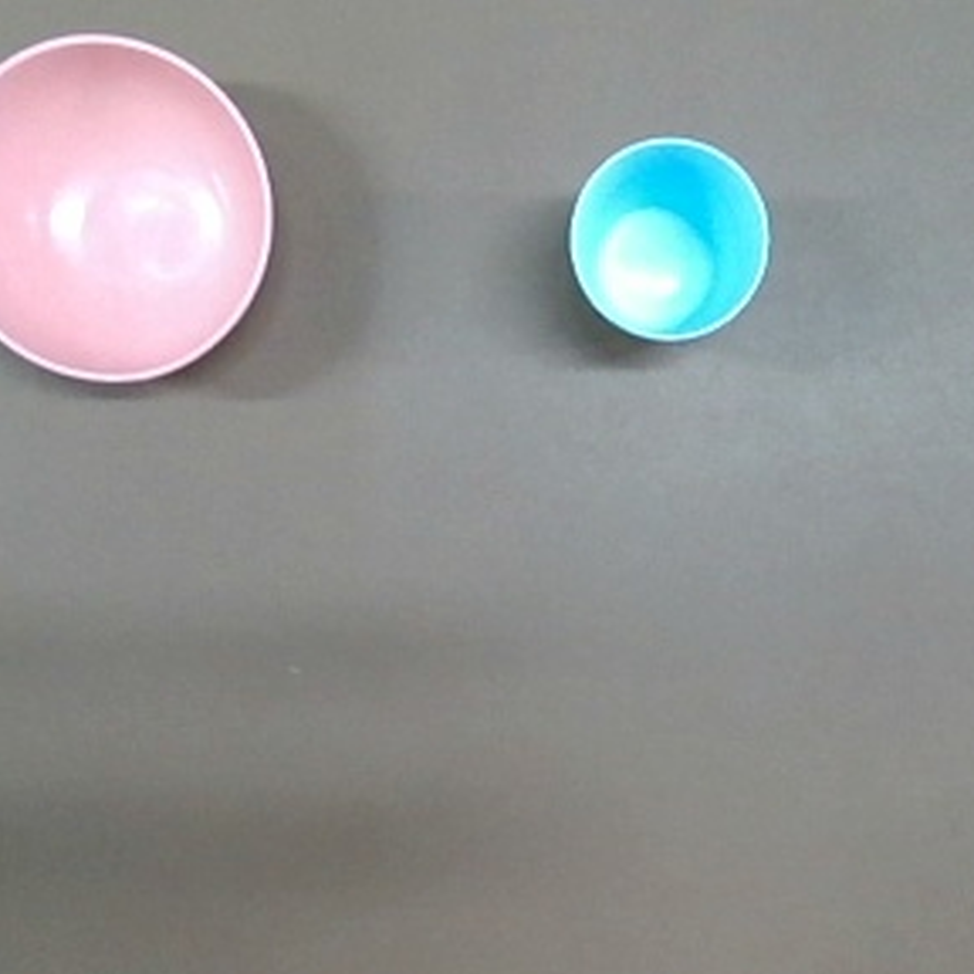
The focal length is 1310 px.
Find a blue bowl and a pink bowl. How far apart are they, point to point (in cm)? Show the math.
Blue bowl: pixel (671, 231), depth ≈ 56.7 cm
Pink bowl: pixel (99, 187), depth ≈ 54.9 cm
Difference in the image plane ≈ 24.2 cm
Depth difference = 56.7 - 54.9 = 1.8 cm
Straight-line distance = √(difference in the image plane² + depth difference²) = √(24.2² + 1.8²) = 24.3 cm
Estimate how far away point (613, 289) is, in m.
0.57
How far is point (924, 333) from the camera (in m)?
0.59
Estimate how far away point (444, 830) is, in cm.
61.3
